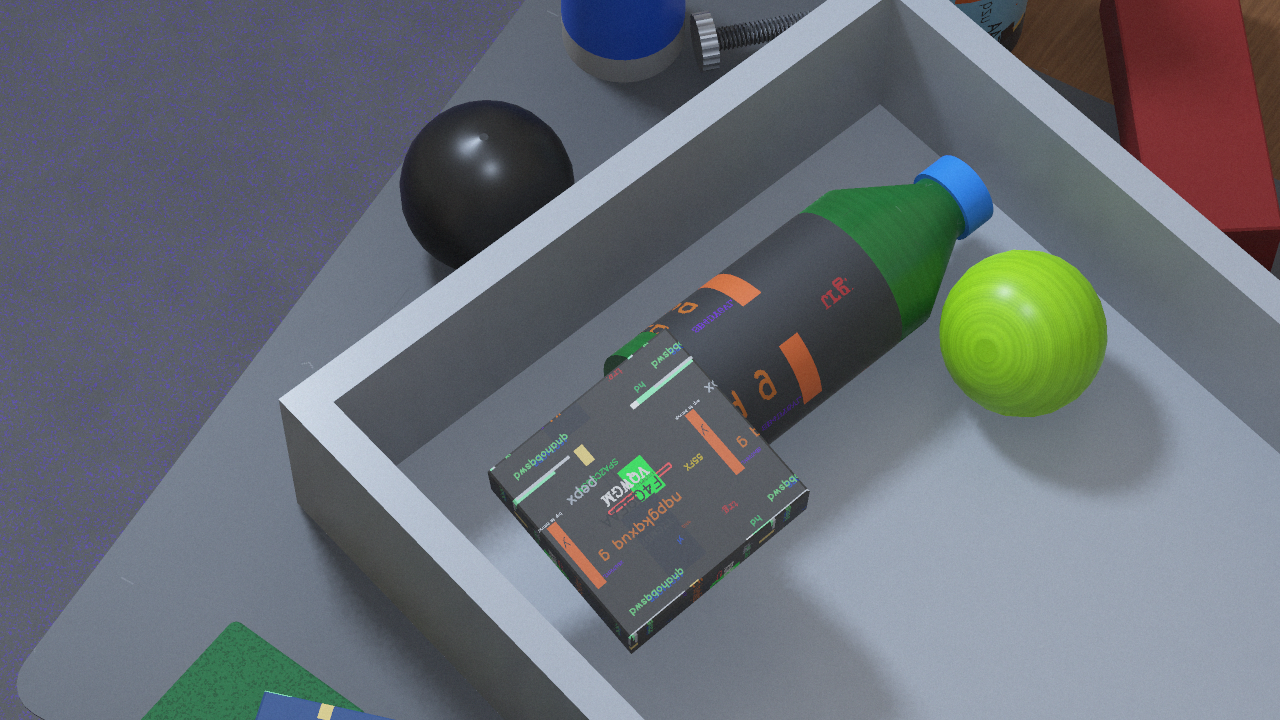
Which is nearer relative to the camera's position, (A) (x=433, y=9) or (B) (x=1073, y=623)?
(B) (x=1073, y=623)

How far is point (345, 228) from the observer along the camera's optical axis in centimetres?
235.4

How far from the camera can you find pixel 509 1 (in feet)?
8.073

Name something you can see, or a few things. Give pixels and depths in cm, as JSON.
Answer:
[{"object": "bottle", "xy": [825, 293], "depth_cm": 120.0}, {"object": "ball", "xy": [479, 177], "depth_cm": 122.5}]

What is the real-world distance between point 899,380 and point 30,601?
1.085m

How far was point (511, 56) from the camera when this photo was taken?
52.48 inches

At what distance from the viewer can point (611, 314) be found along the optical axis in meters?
1.265

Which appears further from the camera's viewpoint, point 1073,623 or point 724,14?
point 724,14

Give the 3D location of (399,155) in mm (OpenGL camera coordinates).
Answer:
(-174, 148, -2387)

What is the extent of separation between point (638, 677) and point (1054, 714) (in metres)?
0.149

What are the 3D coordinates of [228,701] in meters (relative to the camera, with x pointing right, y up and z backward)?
(-0.144, -0.119, -1.155)

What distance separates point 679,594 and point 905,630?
10.8cm

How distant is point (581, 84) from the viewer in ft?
4.349

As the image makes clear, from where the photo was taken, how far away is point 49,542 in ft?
7.287

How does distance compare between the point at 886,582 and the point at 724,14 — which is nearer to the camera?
the point at 886,582

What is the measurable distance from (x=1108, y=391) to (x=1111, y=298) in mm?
39

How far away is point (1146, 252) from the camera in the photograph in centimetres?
122.2

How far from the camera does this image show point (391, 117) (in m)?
2.405
